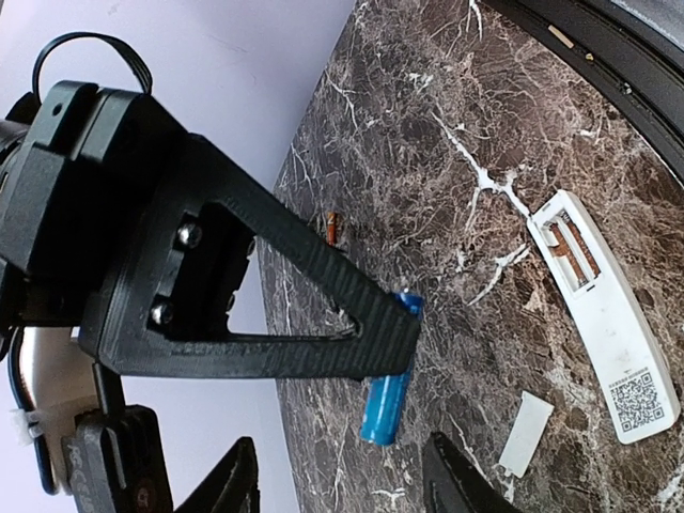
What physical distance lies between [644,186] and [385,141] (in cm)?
29.0

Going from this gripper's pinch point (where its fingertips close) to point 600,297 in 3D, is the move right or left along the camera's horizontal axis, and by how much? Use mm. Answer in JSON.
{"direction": "right", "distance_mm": 141}

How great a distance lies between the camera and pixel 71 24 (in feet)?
1.436

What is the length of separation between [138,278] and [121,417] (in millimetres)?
53

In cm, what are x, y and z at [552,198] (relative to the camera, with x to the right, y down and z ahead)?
(14.5, -4.0, 21.1)

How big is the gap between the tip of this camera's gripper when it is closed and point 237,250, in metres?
0.068

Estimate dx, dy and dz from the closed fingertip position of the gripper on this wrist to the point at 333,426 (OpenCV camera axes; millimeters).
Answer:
(-1, 179, 378)

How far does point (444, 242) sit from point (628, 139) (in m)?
0.178

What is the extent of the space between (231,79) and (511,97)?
563mm

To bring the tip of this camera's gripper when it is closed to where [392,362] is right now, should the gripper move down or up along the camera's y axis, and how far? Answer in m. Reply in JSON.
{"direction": "up", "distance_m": 0.028}

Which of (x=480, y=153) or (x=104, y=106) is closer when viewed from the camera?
(x=104, y=106)

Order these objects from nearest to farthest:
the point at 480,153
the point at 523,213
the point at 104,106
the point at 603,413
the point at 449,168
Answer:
the point at 104,106, the point at 603,413, the point at 523,213, the point at 480,153, the point at 449,168

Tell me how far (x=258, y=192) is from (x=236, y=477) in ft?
0.215

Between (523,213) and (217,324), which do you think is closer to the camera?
(217,324)

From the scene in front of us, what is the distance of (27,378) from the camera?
85 millimetres

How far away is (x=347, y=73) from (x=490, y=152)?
0.317 metres

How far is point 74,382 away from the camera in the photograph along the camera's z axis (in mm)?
97

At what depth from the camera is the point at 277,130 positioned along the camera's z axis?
764 mm

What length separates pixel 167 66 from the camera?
57.5 centimetres

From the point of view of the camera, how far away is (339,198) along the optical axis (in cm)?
50.0

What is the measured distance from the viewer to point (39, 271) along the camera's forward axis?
6.3 centimetres

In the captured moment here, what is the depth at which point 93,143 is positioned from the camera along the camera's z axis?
0.065m

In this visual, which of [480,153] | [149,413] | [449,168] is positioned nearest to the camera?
[149,413]

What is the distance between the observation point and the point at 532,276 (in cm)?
22.4

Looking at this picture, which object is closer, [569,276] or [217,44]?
[569,276]

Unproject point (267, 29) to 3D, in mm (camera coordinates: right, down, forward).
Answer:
(-117, -408, 561)

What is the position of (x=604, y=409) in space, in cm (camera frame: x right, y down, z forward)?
(16.1, 9.0, 16.3)
